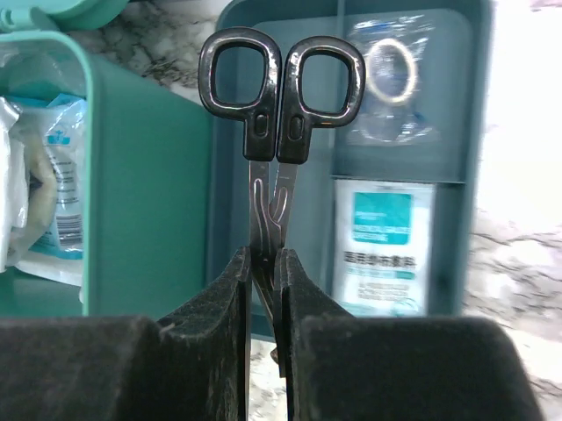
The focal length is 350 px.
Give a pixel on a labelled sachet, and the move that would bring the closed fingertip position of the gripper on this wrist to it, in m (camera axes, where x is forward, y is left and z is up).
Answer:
(382, 246), offset (0.067, -0.069, -0.003)

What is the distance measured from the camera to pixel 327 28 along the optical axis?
0.726 ft

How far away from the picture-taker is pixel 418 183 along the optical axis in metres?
0.211

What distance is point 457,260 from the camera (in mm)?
193

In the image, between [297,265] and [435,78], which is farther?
[435,78]

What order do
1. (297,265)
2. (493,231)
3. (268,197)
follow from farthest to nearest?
1. (493,231)
2. (268,197)
3. (297,265)

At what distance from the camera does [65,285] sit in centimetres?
27.9

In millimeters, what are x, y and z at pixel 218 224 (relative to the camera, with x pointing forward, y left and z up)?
(232, 43, -9)

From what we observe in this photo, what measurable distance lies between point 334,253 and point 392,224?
42 mm

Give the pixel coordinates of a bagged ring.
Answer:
(391, 74)

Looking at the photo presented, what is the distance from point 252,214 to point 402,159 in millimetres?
117

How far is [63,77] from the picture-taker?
186 mm

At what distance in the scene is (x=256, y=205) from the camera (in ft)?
0.465

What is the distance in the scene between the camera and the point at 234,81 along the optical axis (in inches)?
9.41

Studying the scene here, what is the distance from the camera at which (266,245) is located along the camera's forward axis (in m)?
0.145

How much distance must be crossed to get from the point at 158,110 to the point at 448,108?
164 millimetres

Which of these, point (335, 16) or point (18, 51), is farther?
point (335, 16)

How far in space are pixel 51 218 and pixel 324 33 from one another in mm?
235

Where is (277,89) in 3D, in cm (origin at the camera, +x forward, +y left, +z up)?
(12.9, 0.2, 4.6)
